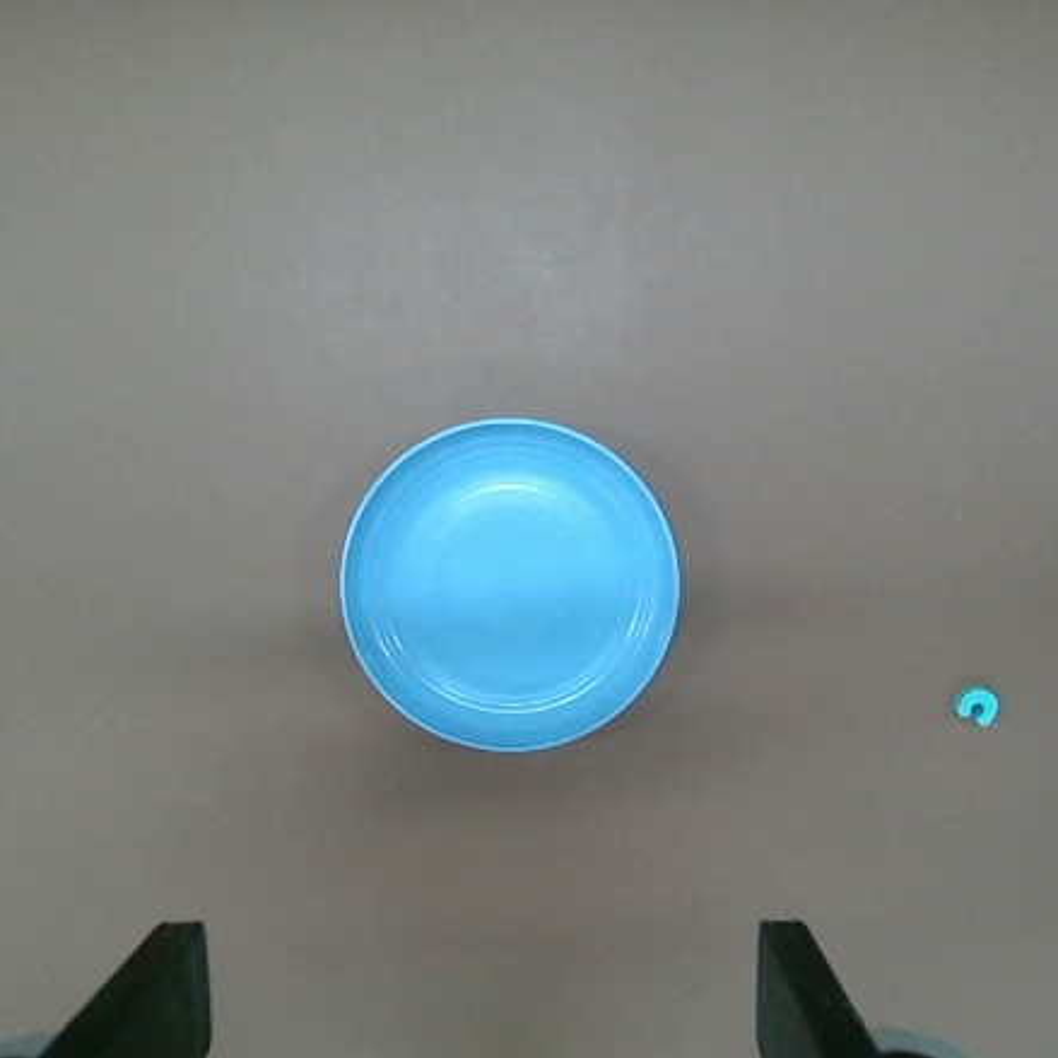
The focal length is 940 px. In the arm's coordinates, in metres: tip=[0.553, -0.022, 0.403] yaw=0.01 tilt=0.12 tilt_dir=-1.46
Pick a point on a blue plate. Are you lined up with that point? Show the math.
Blue plate: pixel (507, 577)
Spot straight below the gripper: (518, 552)
Offset right in the picture ~ -0.007 m
Offset up in the picture ~ -0.015 m
Picture right, in the arm's axes = (cos(yaw), sin(yaw)) = (cos(0.01), sin(0.01)) = (1.000, 0.010)
Picture up, in the arm's axes = (-sin(yaw), cos(yaw)) = (-0.010, 1.000)
Move = offset right * picture right + offset up * picture up = -0.007 * (1.000, 0.010) + (-0.015) * (-0.010, 1.000) = (-0.007, -0.015) m
New position = tip + move = (0.553, -0.022) + (-0.007, -0.015) = (0.546, -0.037) m
Distance to move = sqrt((-0.007)**2 + (-0.015)**2) = 0.017 m
Lined up (within 0.02 m)? 0.017 < 0.02, so yes
